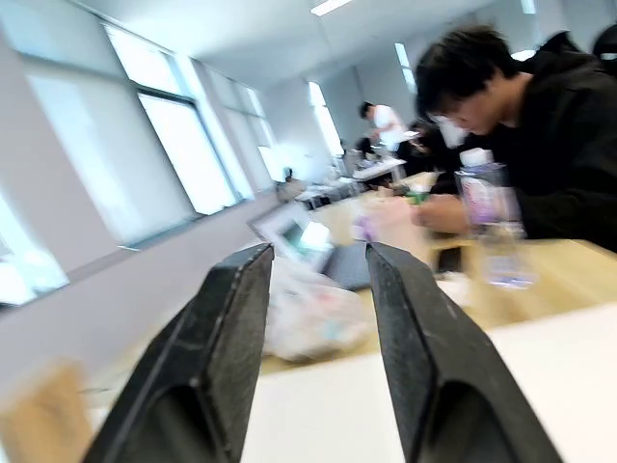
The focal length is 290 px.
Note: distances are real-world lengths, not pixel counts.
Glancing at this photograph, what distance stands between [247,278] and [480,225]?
476mm

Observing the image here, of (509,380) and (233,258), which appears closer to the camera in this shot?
(509,380)

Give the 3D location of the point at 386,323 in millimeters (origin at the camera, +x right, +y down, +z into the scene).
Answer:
(19, 21, 77)

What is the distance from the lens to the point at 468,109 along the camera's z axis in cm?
72.2

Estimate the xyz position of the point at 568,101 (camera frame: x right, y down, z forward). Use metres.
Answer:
(0.492, -0.275, 0.557)

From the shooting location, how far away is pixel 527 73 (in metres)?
0.679

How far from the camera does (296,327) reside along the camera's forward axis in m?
0.477

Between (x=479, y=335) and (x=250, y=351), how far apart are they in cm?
5.3

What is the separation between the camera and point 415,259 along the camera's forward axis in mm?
78

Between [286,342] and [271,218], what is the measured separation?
0.428 meters

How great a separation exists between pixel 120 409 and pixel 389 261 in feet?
0.211

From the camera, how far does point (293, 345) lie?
1.529ft

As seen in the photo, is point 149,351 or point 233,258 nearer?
point 149,351

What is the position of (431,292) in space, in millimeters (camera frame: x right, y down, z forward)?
(27, 11, 66)

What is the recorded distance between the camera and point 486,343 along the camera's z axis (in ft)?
0.189

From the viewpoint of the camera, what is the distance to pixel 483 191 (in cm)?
44.2

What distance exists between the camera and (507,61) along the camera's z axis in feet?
2.214

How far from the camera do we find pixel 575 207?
510 mm

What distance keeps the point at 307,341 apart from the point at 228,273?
422mm
